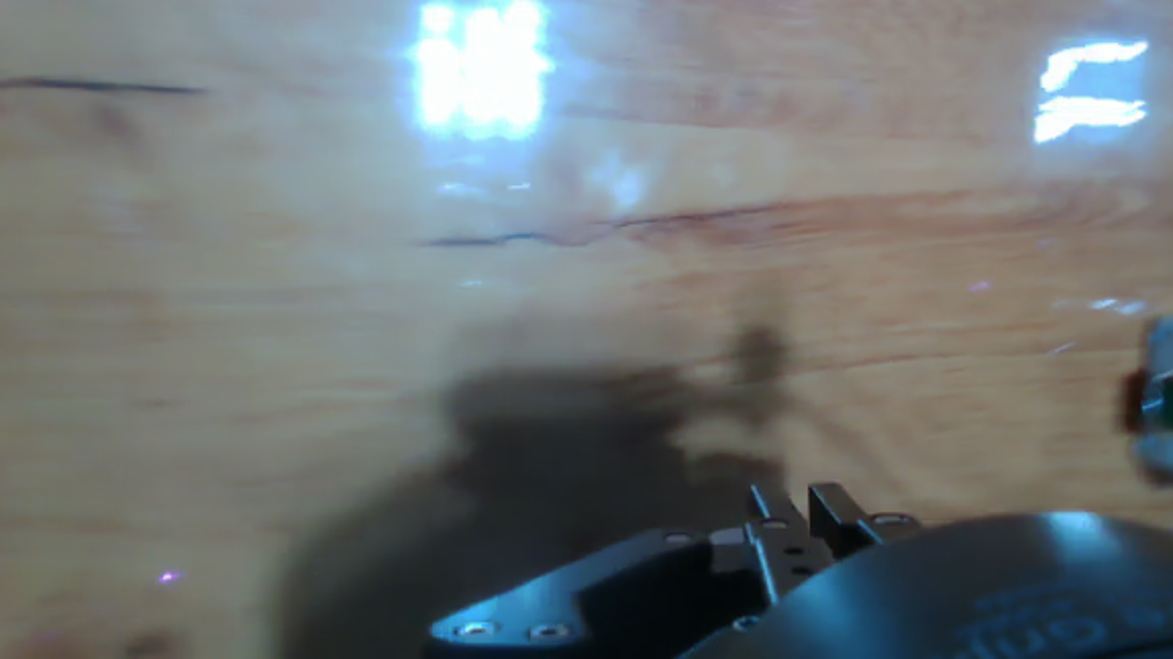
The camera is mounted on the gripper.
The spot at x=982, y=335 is 0.0 inches above the table.
